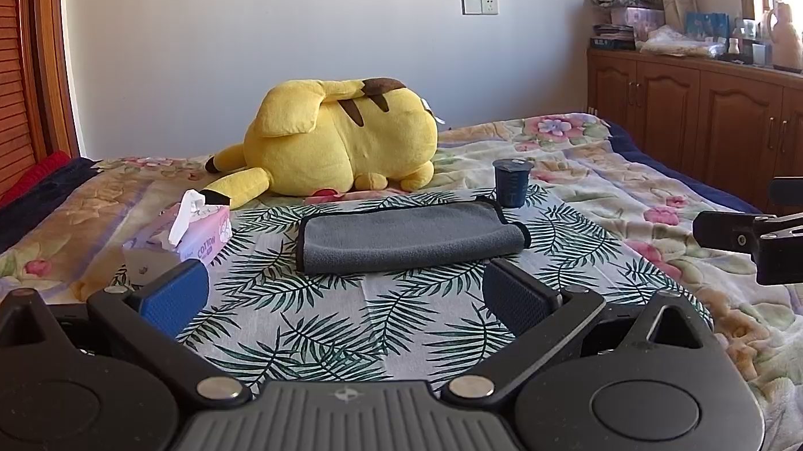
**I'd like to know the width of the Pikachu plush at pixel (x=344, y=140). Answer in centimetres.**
around 21.3 cm

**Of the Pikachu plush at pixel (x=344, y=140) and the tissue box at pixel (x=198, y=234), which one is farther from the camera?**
the Pikachu plush

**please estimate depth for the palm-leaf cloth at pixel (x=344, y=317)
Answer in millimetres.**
around 403 mm

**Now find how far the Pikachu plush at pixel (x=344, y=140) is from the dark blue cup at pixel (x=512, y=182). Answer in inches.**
around 12.7 in

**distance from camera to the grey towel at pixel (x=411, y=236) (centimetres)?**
around 54.6 cm

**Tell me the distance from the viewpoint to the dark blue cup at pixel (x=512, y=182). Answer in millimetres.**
around 629 mm

